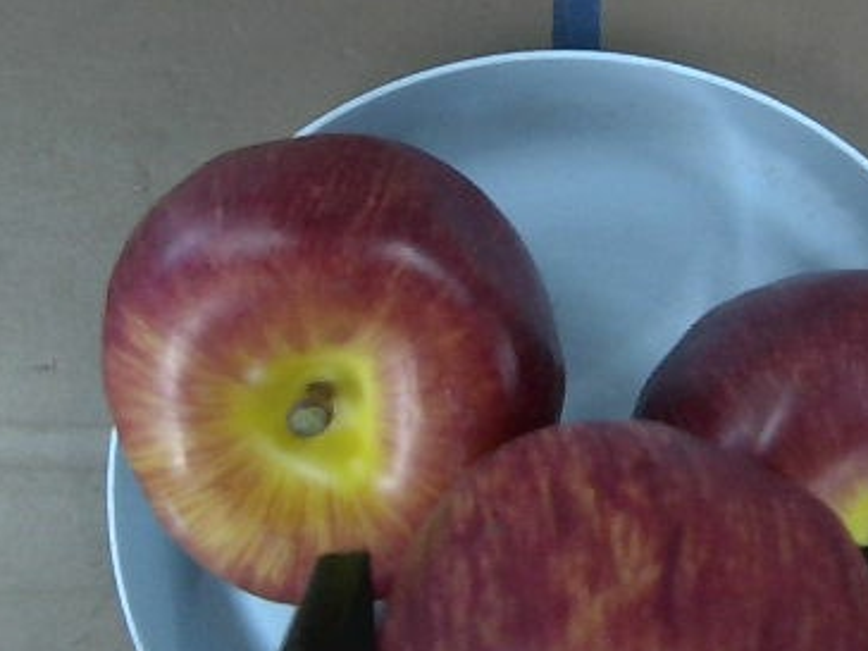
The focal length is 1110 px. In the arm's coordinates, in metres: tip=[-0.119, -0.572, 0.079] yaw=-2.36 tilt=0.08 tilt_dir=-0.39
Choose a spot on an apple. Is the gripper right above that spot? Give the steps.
Apple: at (623, 563)
Spot straight below the gripper: (591, 464)
Offset right in the picture ~ 0.002 m
Offset up in the picture ~ 0.021 m, ignoring height (the point only appears below the landing spot because of the viewpoint)
Picture right, in the arm's axes = (cos(yaw), sin(yaw)) = (cos(-2.36), sin(-2.36)) = (-0.710, -0.704)
Picture up, in the arm's axes = (-sin(yaw), cos(yaw)) = (0.704, -0.710)
Move = offset right * picture right + offset up * picture up = 0.002 * (-0.710, -0.704) + 0.021 * (0.704, -0.710) = (0.013, -0.016) m
Target = tip + move = (-0.119, -0.572) + (0.013, -0.016) = (-0.106, -0.588) m
Length of the move = sqrt(0.013**2 + (-0.016)**2) = 0.021 m
Lined up (within 0.02 m)? 0.021 >= 0.02, so no
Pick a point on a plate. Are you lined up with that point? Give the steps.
Plate: at (683, 191)
Spot straight below the gripper: (591, 464)
Offset right in the picture ~ 0.020 m
Offset up in the picture ~ 0.059 m
Picture right, in the arm's axes = (cos(yaw), sin(yaw)) = (cos(-2.36), sin(-2.36)) = (-0.710, -0.704)
Picture up, in the arm's axes = (-sin(yaw), cos(yaw)) = (0.704, -0.710)
Move = offset right * picture right + offset up * picture up = 0.020 * (-0.710, -0.704) + 0.059 * (0.704, -0.710) = (0.027, -0.056) m
Target = tip + move = (-0.119, -0.572) + (0.027, -0.056) = (-0.092, -0.628) m
Length of the move = sqrt(0.027**2 + (-0.056)**2) = 0.062 m
Lined up (within 0.02 m)? 0.062 >= 0.02, so no
